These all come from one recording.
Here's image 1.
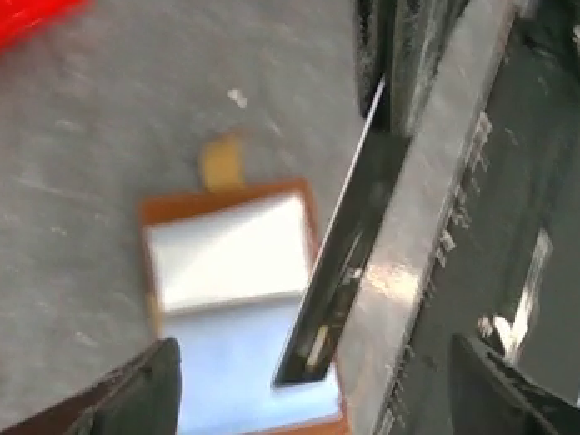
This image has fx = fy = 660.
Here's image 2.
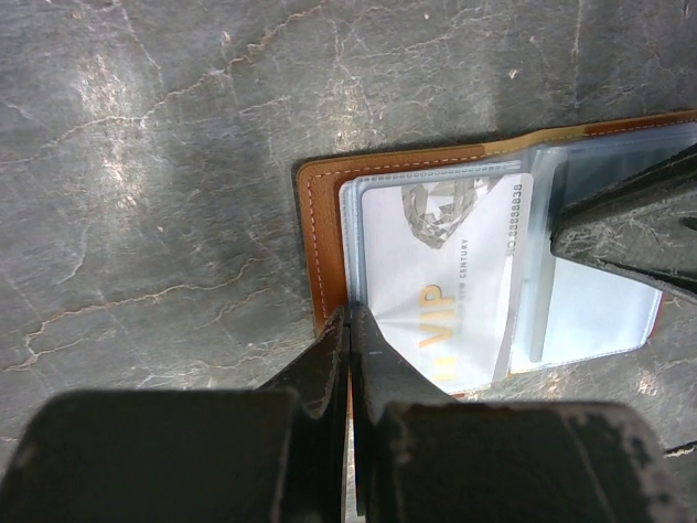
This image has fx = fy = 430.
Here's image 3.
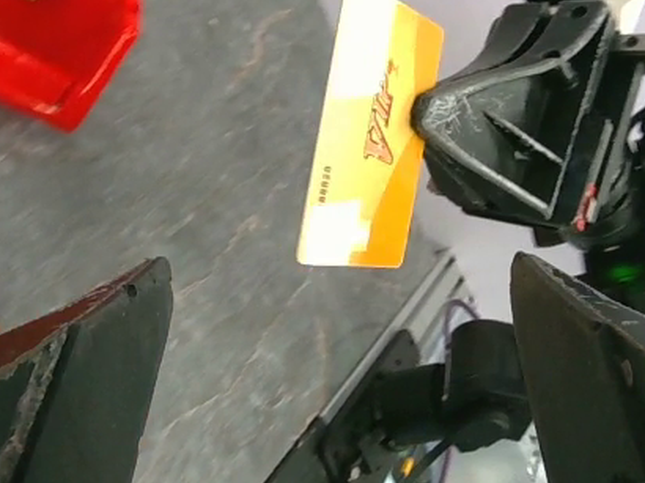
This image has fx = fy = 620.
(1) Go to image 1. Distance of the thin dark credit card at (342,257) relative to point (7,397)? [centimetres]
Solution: Approximately 29.2 cm
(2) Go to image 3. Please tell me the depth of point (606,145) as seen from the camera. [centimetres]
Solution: Approximately 25.5 cm
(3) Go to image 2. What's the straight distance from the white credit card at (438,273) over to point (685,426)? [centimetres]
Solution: Approximately 22.7 cm
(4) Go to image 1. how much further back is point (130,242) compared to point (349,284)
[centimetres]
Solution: Approximately 24.1 cm
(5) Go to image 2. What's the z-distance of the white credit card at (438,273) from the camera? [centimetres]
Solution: Approximately 14.7 cm
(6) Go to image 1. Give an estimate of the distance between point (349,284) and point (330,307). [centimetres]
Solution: Approximately 0.7 cm
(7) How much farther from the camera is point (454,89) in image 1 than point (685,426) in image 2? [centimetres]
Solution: 18.1 cm
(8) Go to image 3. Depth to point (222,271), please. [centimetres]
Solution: Approximately 44.8 cm
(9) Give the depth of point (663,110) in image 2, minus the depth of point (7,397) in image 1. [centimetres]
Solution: -21.5 cm
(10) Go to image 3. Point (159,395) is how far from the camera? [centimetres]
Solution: Approximately 37.3 cm
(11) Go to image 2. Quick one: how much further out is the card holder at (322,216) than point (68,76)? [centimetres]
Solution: Approximately 3.0 cm
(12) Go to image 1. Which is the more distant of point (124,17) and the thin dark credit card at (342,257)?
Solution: Point (124,17)
